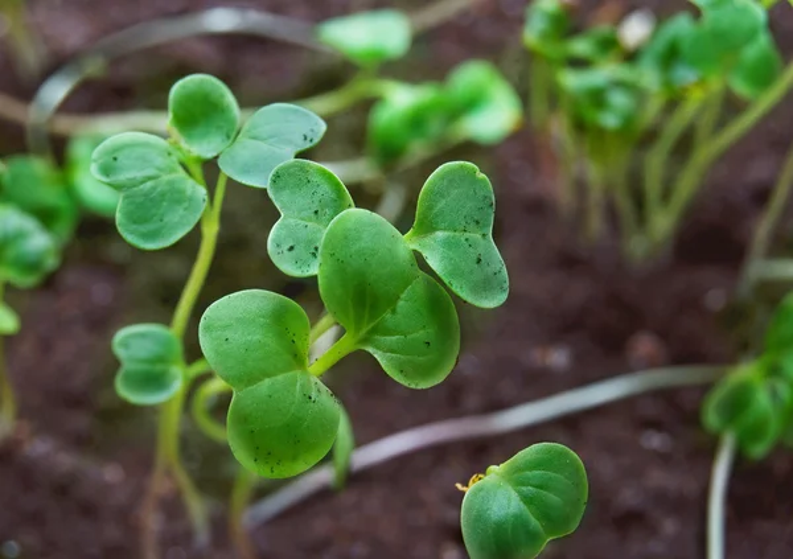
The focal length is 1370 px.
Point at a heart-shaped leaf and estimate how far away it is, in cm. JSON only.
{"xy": [268, 382], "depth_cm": 11.5}
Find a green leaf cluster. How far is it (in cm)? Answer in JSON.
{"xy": [353, 300], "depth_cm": 11.6}
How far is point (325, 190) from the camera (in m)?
0.120
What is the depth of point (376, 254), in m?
0.114
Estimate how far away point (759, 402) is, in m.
0.172
